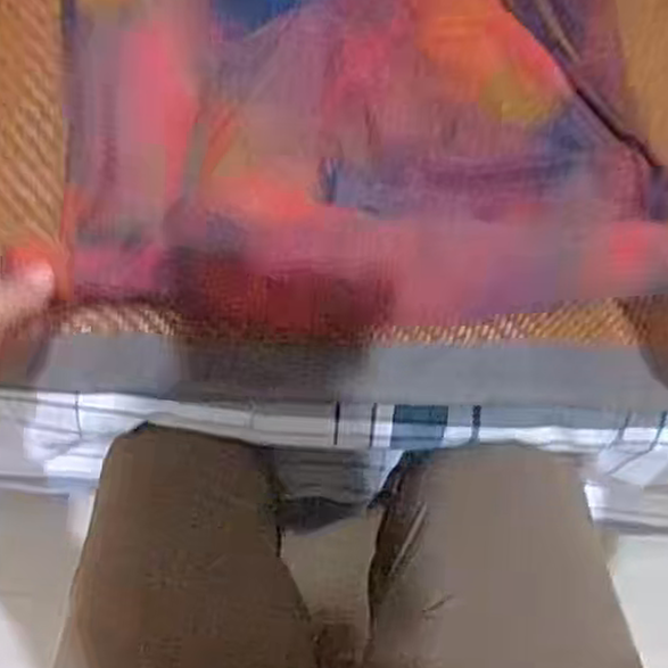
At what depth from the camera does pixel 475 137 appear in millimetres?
593

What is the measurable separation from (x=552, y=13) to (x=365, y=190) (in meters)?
0.174

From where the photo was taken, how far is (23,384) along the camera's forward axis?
57.4 cm

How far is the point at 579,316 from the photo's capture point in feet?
1.908

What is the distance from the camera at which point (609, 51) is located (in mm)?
621

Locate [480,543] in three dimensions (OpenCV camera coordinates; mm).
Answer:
(101, 147, 554)

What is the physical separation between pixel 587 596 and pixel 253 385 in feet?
0.906

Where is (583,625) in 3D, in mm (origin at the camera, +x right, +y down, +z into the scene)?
(167, 198, 535)

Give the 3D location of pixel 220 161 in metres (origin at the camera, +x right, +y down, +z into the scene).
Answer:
(-0.080, -0.112, 0.584)

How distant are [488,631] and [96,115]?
1.481 ft

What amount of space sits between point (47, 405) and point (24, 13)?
0.947 feet

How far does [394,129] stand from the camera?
59.8 centimetres

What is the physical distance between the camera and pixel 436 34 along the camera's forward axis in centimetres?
61.5

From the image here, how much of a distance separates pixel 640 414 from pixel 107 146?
0.418 metres

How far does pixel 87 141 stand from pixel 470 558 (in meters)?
0.401

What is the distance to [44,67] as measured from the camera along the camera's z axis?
626 mm

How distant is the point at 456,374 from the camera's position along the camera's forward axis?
1.895 ft

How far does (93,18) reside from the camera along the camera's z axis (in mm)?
631
